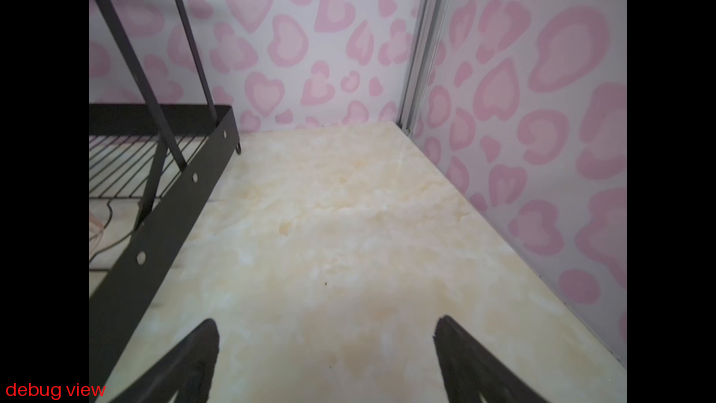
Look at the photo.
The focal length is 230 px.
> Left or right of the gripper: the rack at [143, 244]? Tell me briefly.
Looks like left.
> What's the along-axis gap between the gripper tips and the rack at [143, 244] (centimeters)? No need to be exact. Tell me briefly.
8cm along the approach axis.
